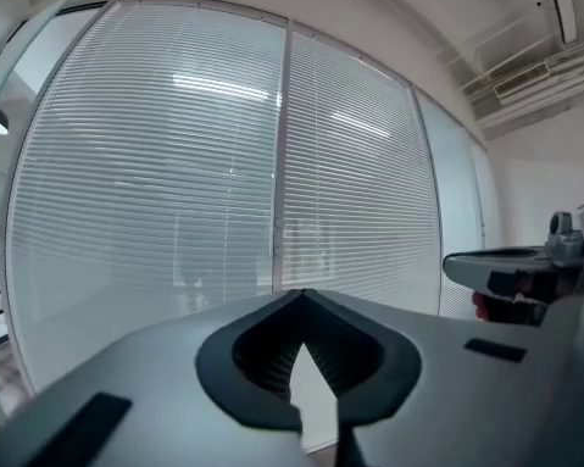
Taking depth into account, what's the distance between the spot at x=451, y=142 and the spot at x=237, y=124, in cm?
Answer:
~169.0 cm
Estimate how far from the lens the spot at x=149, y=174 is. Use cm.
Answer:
~48.1 cm
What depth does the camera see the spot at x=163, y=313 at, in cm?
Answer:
~49.9 cm
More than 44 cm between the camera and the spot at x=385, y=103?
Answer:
yes
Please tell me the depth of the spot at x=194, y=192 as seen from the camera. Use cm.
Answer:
~53.6 cm
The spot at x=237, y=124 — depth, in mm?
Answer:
~575 mm
